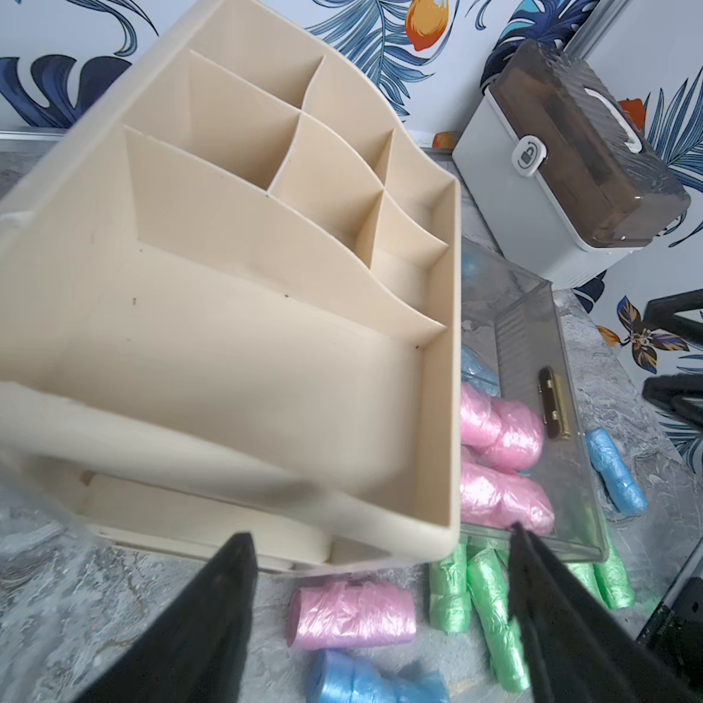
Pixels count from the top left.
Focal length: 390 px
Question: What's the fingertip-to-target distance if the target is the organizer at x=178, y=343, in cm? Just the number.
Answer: 10.6

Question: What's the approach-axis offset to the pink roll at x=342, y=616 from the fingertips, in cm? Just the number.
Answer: 12.4

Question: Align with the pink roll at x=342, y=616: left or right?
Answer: left

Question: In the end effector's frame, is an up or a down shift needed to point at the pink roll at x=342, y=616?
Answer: down

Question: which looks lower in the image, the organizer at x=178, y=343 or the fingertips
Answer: the fingertips

